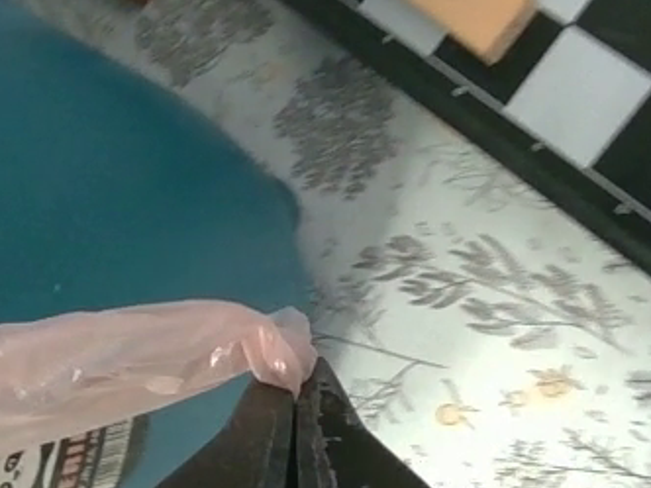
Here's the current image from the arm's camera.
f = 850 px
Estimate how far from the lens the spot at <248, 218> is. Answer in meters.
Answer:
approx. 0.287 m
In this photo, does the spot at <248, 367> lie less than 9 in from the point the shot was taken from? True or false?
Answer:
true
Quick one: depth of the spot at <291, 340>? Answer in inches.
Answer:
approx. 5.2 in
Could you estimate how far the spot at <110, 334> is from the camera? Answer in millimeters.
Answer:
approx. 124 mm
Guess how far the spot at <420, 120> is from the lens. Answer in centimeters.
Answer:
approx. 35.1 cm
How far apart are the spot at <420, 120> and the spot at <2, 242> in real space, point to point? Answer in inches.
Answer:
approx. 8.4 in
